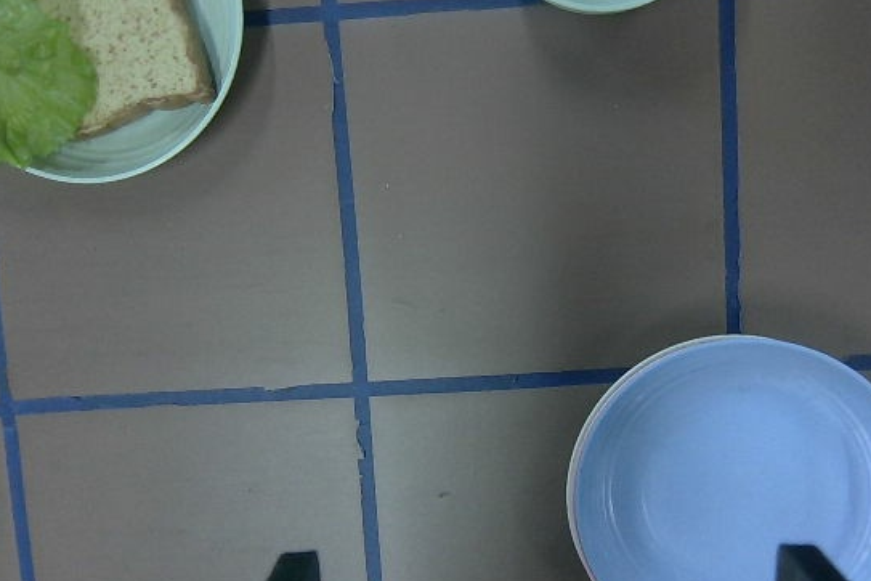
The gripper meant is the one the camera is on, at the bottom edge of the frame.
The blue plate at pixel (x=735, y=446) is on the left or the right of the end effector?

Right.

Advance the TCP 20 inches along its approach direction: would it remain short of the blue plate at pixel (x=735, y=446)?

No.

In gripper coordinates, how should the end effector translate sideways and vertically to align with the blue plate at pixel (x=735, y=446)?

5.7 inches right, 2.9 inches down.

